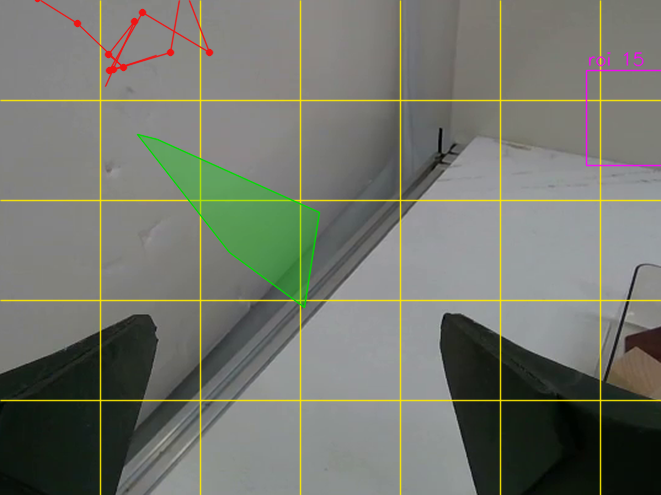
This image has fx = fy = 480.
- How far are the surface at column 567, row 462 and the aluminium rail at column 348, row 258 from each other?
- approx. 405 millimeters
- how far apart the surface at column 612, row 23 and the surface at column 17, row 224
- approx. 555 millimeters
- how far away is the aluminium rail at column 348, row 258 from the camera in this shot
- approx. 480 millimeters
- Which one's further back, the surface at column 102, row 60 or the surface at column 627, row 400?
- the surface at column 102, row 60
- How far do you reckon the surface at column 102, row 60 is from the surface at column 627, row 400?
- approx. 311 millimeters
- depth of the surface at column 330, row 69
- approx. 502 millimeters
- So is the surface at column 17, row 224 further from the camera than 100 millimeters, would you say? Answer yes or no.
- yes
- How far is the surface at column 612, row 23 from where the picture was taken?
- approx. 498 millimeters
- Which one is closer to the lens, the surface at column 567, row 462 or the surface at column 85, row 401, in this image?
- the surface at column 567, row 462
